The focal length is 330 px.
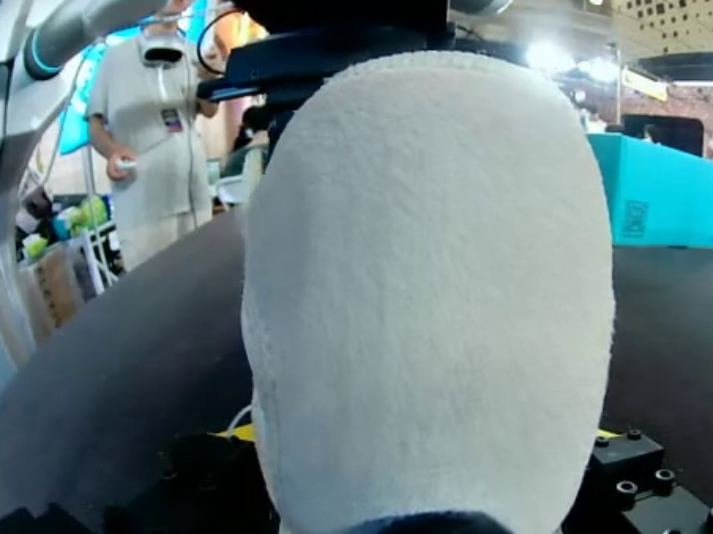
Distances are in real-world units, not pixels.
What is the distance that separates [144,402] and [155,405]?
1.1 centimetres

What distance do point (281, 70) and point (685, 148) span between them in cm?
514.6

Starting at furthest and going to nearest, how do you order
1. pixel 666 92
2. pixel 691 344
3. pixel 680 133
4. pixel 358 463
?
pixel 666 92, pixel 680 133, pixel 691 344, pixel 358 463

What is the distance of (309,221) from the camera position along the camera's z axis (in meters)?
0.052

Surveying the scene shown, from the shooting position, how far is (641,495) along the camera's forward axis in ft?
0.125

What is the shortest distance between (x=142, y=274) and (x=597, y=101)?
5803 mm

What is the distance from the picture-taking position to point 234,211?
710 mm

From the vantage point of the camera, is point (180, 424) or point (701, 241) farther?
point (701, 241)

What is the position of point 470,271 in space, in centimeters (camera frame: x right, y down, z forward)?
(1.6, 0.1, 4.6)

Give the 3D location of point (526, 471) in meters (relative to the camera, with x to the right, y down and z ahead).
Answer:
(0.027, 0.035, 0.043)

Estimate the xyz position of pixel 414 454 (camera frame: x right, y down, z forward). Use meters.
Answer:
(0.008, 0.028, 0.044)

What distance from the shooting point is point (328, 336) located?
0.049 meters

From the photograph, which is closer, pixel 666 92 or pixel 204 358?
pixel 204 358

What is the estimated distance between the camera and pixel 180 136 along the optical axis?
0.935 m

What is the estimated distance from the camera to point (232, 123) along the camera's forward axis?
3934 millimetres

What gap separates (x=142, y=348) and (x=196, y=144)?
1.021 metres

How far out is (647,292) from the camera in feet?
0.674

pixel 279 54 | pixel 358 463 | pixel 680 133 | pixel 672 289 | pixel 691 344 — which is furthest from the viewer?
pixel 680 133

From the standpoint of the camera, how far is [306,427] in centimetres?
4.9

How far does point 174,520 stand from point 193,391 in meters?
0.133

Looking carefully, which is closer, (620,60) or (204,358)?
(204,358)

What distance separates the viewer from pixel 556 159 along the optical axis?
0.150ft

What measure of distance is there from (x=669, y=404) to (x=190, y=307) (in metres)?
0.350
